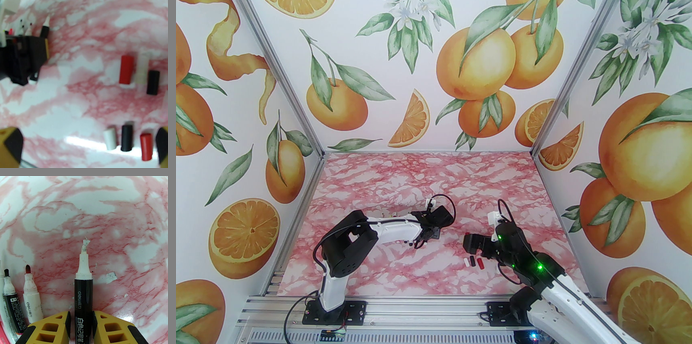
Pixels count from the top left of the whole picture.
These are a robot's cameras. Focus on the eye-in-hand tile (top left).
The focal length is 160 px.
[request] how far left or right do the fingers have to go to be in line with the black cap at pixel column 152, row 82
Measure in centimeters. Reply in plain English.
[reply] The TCP must translate sideways to align with the black cap at pixel column 152, row 82, by 7.6cm to the right.
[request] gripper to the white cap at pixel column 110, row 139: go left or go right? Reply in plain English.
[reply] In the photo, the white cap at pixel column 110, row 139 is found to the right of the gripper.
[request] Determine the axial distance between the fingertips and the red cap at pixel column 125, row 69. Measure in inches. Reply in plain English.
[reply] Projected onto the approach axis, the distance from the fingertips to the red cap at pixel column 125, row 69 comes to 4.6in.
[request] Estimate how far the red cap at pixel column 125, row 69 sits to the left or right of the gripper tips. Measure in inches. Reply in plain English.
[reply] To line the gripper up with the red cap at pixel column 125, row 69, it needs to move 1.8in to the right.
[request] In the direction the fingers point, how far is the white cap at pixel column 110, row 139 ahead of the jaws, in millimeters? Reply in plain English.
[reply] The along-axis distance from the fingertips to the white cap at pixel column 110, row 139 works out to 65mm.
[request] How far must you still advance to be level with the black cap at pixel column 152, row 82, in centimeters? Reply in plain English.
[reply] Depth-wise, along the approach, the black cap at pixel column 152, row 82 lies in front of the fingers by 9.2cm.
